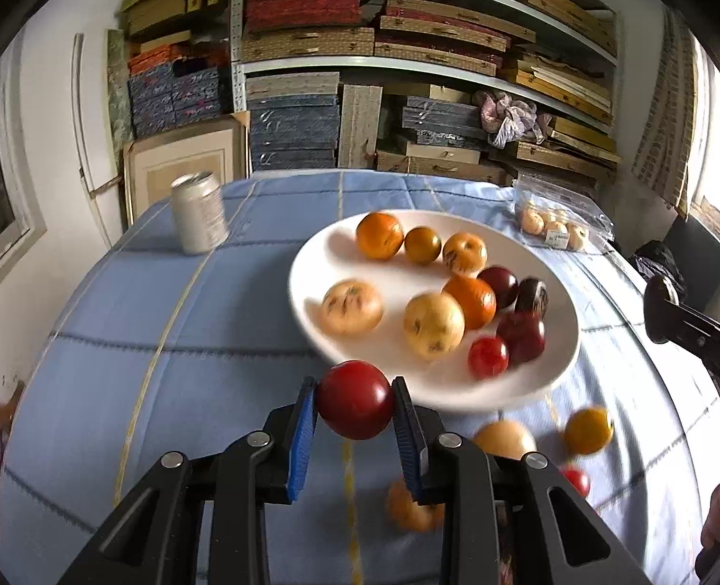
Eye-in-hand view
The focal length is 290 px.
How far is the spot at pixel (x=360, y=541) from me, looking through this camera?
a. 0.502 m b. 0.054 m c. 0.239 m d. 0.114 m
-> d. 0.114 m
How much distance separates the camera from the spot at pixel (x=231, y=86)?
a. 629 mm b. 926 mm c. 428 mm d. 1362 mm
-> b. 926 mm
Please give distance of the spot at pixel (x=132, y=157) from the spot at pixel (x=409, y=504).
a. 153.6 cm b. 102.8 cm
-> a. 153.6 cm
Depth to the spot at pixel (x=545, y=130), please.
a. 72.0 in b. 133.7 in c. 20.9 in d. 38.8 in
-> d. 38.8 in
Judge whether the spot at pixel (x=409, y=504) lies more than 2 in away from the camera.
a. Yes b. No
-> a. Yes
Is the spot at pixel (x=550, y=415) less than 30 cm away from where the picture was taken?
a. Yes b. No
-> a. Yes
